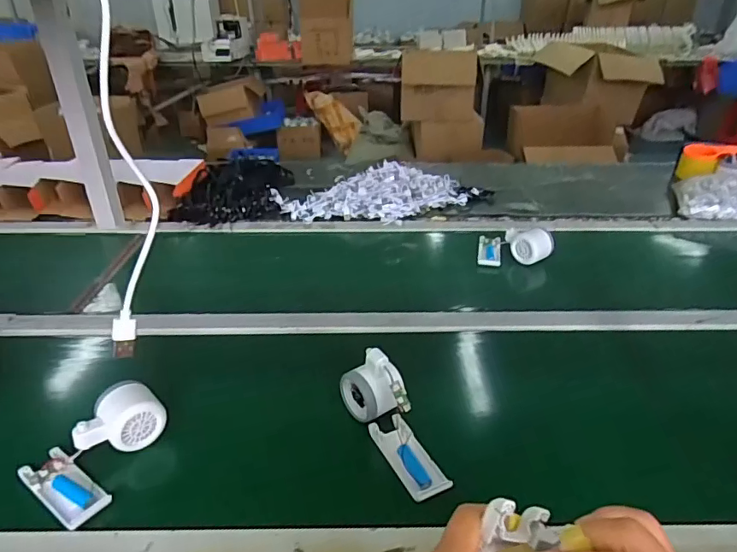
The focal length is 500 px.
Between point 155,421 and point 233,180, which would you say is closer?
point 155,421

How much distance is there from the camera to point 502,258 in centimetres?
90.8

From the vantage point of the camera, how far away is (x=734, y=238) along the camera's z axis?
1.024 meters

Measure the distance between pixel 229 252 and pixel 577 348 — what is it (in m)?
0.607

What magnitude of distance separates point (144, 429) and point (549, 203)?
3.666ft

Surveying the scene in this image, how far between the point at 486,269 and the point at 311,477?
1.544 feet

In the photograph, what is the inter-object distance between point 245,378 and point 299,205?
0.546 metres

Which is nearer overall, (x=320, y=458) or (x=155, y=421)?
(x=155, y=421)

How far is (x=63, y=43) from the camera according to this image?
0.841 metres

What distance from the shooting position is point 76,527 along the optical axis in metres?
0.446

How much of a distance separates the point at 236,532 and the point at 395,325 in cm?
37.4

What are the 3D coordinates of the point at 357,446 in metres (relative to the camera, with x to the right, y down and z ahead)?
(-0.013, 0.208, 0.605)

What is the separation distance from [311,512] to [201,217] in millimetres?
668

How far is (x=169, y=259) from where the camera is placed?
2.875 feet

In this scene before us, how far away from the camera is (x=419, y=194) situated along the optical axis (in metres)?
1.105

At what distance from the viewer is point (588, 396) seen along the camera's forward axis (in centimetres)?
65.1

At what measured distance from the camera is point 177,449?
1.841 feet

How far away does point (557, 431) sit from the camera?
66.8 cm

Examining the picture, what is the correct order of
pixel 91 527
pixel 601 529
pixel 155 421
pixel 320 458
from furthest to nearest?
1. pixel 320 458
2. pixel 155 421
3. pixel 91 527
4. pixel 601 529

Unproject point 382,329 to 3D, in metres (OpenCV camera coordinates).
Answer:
(0.021, 0.080, 0.743)

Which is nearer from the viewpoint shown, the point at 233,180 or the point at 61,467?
the point at 61,467

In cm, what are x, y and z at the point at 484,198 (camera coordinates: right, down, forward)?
(26.9, -18.0, 115.2)

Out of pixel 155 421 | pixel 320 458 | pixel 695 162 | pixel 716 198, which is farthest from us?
pixel 695 162
